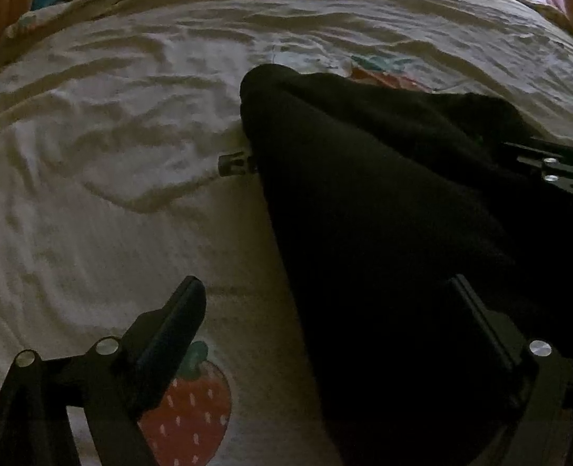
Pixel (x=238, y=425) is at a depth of 13 centimetres.
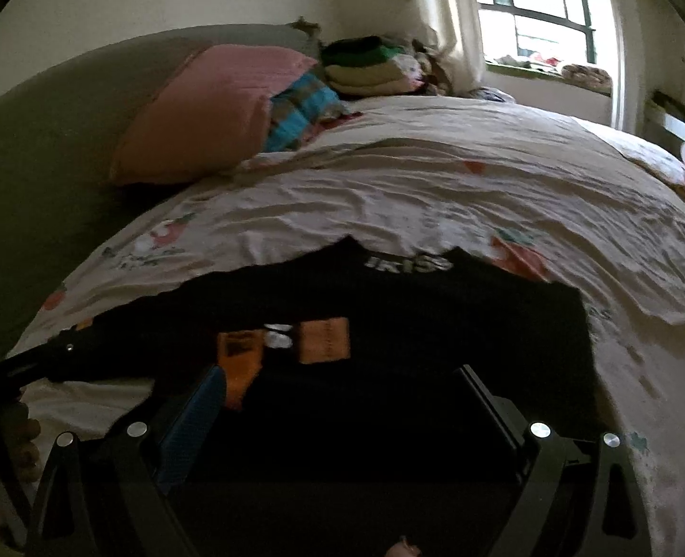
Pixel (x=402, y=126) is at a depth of 84 centimetres.
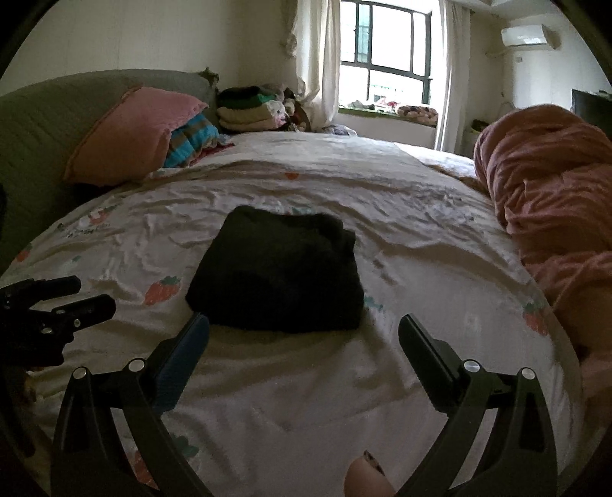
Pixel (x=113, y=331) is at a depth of 21 centimetres.
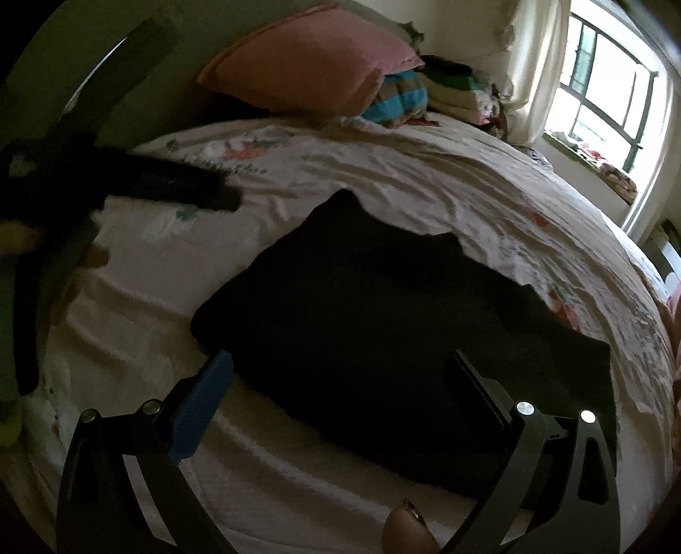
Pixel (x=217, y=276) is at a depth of 22 centimetres.
